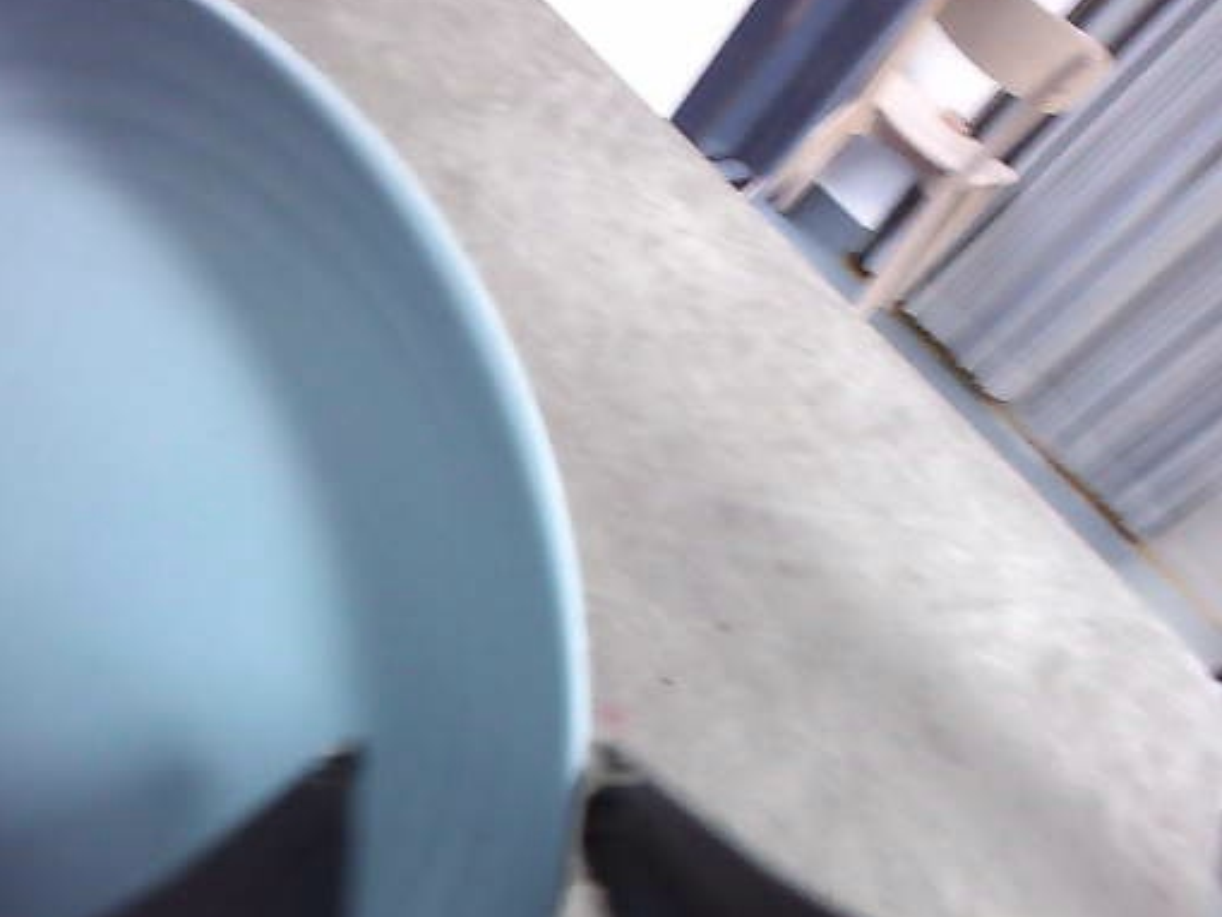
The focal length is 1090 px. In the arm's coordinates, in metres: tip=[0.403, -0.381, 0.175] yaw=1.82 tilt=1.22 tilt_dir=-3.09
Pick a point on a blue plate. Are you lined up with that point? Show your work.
Blue plate: pixel (51, 466)
Where the gripper would land if lowered vertically: (386, 877)
Error right in the image ~ -0.060 m
Error up in the image ~ 0.057 m
Image right, in the arm's axes = (cos(yaw), sin(yaw)) = (cos(1.82), sin(1.82)) = (-0.247, 0.969)
Image up, in the arm's axes = (-sin(yaw), cos(yaw)) = (-0.969, -0.247)
Move = error right * image right + error up * image up = -0.060 * (-0.247, 0.969) + 0.057 * (-0.969, -0.247) = (-0.040, -0.072) m
Target = tip + move = (0.403, -0.381) + (-0.040, -0.072) = (0.363, -0.453) m
Distance to move = sqrt((-0.040)**2 + (-0.072)**2) = 0.082 m
Lined up (within 0.02 m)? 0.082 >= 0.02, so no
